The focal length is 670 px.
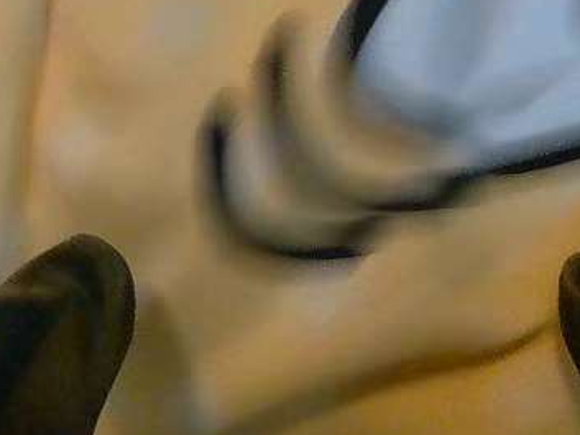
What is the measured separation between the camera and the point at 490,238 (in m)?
0.101

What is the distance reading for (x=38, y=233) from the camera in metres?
0.112

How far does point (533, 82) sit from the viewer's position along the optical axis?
102 millimetres

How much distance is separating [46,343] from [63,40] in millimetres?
59

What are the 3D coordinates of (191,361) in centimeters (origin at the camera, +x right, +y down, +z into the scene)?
(-1.6, 2.4, 11.2)

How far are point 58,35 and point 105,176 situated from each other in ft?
0.082

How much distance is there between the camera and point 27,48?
11.1 centimetres

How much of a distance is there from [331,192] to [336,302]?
17 mm

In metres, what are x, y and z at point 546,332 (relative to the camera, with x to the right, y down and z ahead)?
(0.041, 0.018, 0.106)

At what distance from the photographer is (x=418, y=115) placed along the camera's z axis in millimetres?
103

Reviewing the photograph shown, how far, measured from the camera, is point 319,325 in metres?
0.105

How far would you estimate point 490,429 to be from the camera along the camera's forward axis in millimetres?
104

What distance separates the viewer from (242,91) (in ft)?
0.351

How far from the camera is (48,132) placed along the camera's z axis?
4.34 inches

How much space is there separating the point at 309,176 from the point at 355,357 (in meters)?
0.029

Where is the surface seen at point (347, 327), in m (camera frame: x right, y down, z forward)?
(0.009, 0.017, 0.105)

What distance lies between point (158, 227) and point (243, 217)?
0.047 ft

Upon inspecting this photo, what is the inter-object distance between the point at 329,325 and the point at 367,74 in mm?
40
